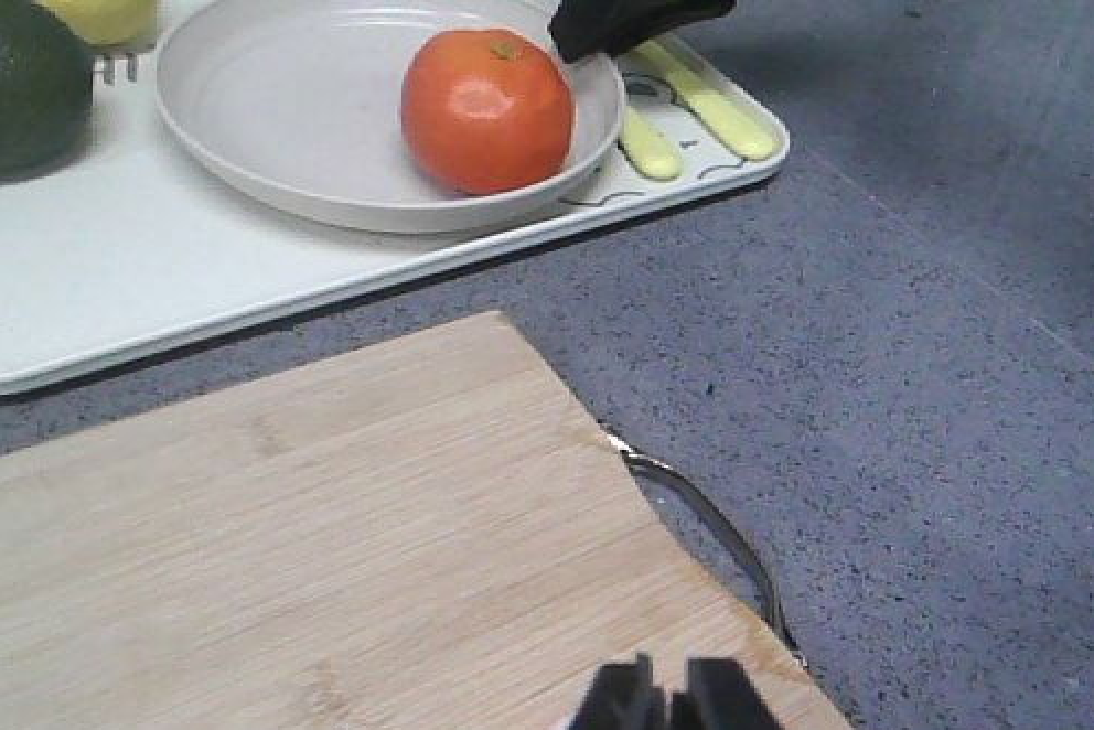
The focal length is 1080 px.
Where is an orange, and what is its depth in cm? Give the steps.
Location: (486, 113)
Edges: (400, 117), (574, 107)
Span in pixels = sqrt((574 - 400)^2 + (117 - 107)^2) = 174 px
Real span: about 6.9 cm
Depth = focal length * real span / span in pixels = 1080 * 6.9 / 174 = 42.8 cm
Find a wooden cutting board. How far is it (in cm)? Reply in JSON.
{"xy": [294, 664], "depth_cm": 29.0}
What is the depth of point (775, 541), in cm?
36.3
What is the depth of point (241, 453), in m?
0.335
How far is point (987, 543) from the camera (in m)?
0.376
